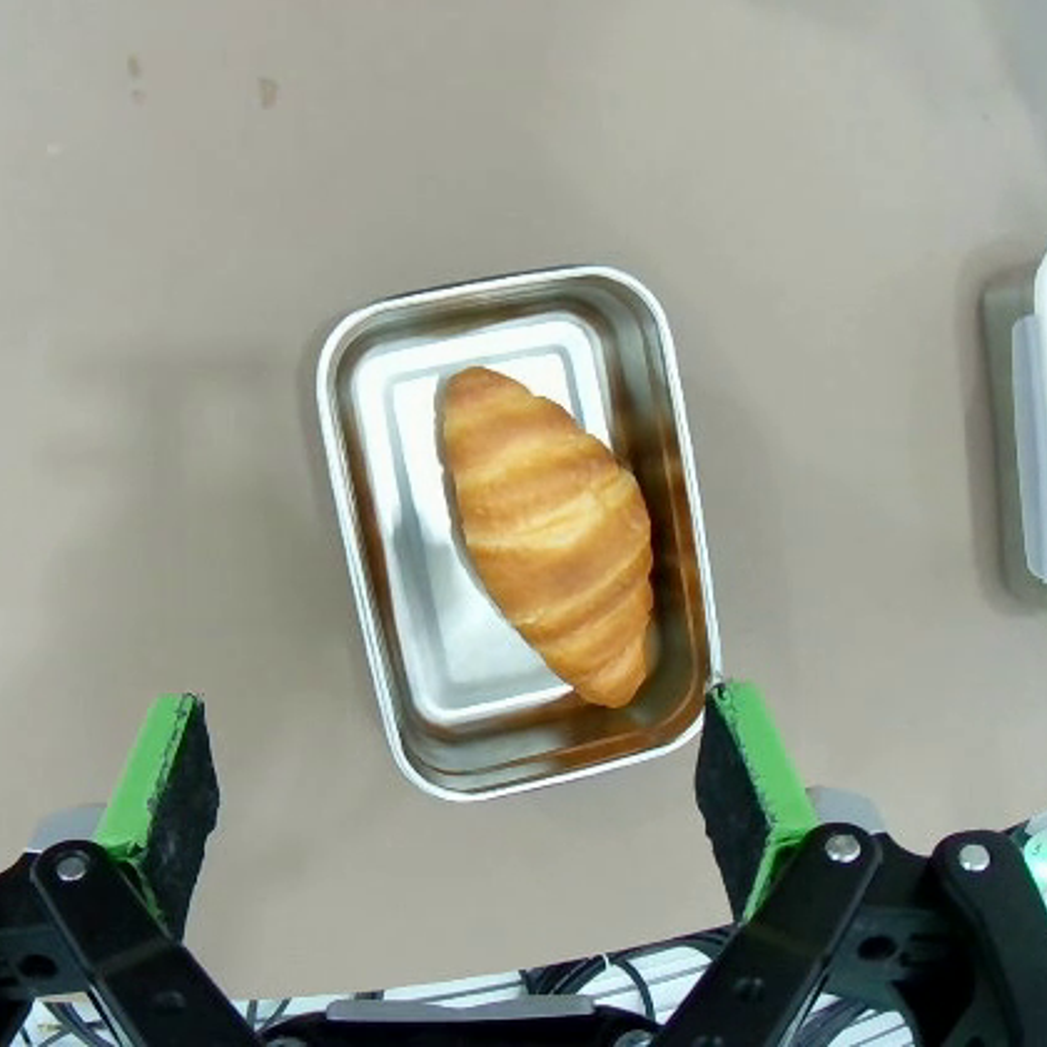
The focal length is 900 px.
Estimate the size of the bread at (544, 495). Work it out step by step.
Real span ≈ 13.7 cm
Endpoints: (505, 378), (615, 707)
Span in the image = √((615 - 505)² + (707 - 378)²) = 347 px
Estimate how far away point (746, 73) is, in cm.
36.4
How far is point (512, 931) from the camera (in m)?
0.385
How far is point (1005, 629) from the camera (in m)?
0.397
